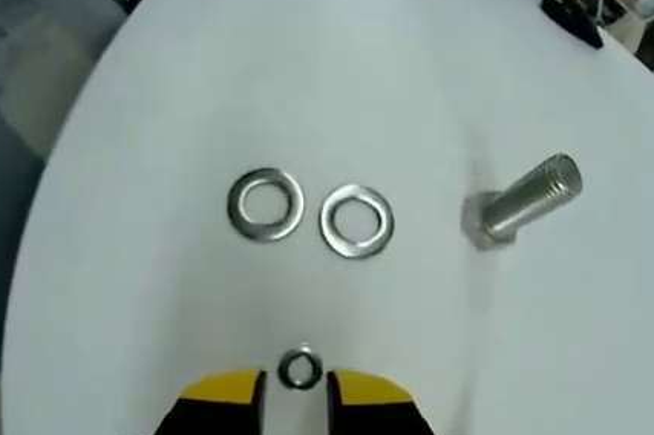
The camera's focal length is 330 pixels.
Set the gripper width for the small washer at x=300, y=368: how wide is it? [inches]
0.7 in

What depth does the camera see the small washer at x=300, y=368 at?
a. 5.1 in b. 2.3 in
a

